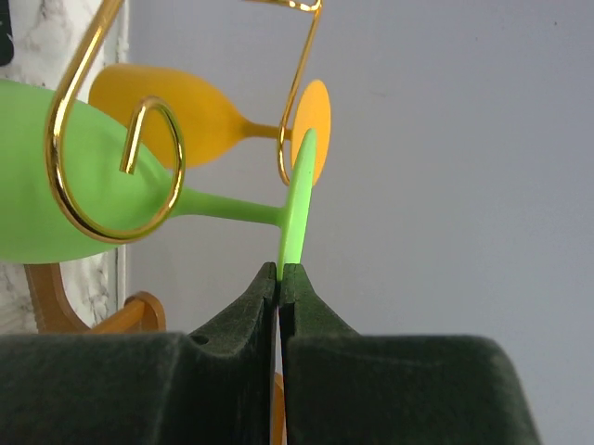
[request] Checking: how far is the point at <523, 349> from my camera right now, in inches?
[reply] 15.4
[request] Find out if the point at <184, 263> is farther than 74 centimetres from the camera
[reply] No.
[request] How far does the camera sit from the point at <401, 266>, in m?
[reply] 0.416
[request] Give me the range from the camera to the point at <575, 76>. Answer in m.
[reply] 0.330
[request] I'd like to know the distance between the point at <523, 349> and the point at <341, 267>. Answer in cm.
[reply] 21.6
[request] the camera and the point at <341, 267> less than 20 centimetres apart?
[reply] No.
